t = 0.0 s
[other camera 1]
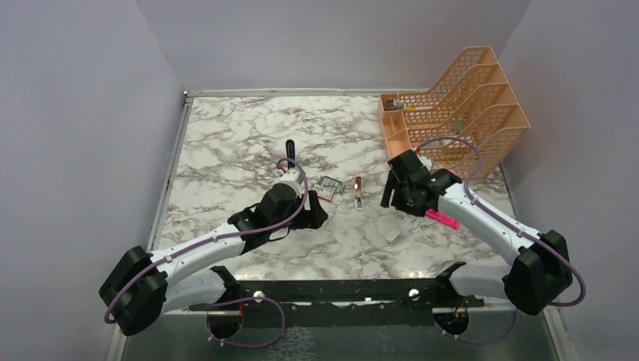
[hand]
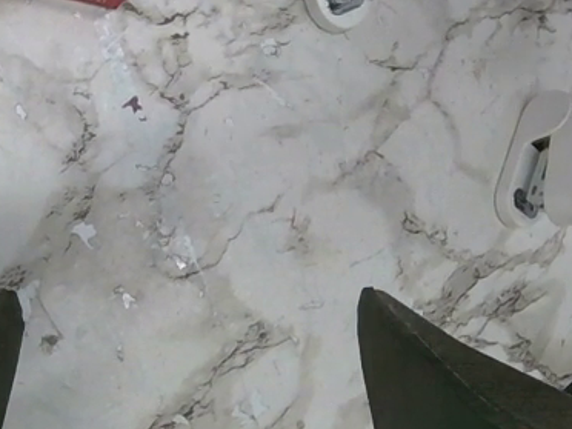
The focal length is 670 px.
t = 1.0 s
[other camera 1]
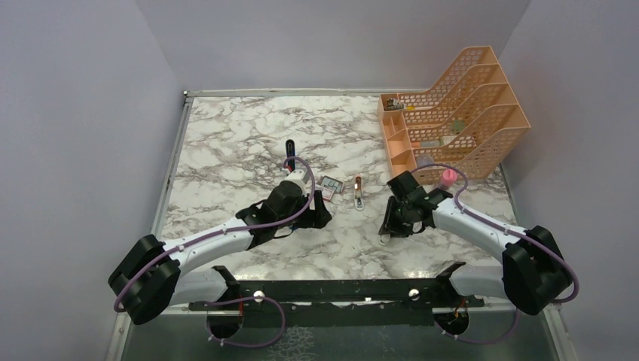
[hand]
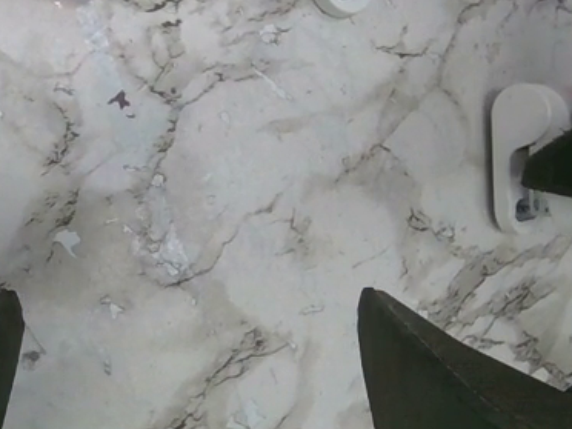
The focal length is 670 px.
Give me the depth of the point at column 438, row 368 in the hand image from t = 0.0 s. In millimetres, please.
100 mm

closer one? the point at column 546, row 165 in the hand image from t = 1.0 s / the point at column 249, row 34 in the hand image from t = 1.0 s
the point at column 249, row 34 in the hand image from t = 1.0 s

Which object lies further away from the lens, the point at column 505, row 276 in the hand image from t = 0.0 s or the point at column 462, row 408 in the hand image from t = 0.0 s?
the point at column 505, row 276 in the hand image from t = 0.0 s

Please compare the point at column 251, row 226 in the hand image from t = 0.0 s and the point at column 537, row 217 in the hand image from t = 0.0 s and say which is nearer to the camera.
the point at column 251, row 226 in the hand image from t = 0.0 s

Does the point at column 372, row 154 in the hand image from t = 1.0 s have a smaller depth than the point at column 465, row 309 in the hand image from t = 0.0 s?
yep

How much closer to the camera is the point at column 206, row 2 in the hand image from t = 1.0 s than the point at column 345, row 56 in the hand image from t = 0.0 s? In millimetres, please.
57 mm

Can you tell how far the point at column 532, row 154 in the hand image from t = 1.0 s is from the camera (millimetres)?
294 mm

